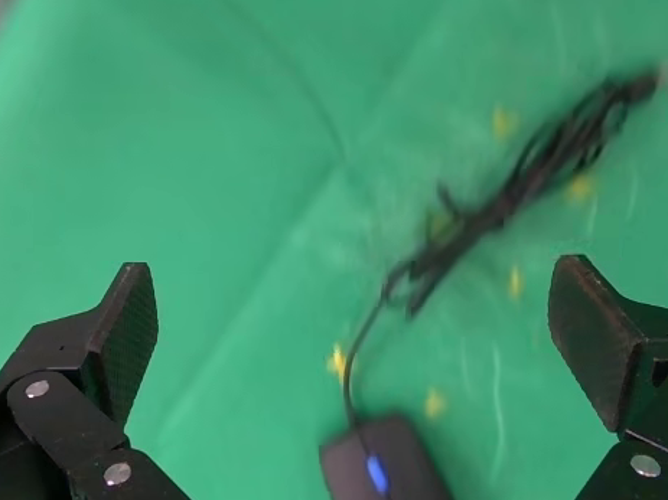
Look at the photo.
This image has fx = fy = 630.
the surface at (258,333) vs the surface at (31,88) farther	the surface at (258,333)
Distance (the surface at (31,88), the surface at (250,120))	9.6 centimeters
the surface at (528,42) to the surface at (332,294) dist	15.2 centimeters
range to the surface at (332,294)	31.2 centimeters
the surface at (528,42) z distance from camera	29.6 centimeters
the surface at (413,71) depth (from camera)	29.0 centimeters
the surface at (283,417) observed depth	32.5 centimeters
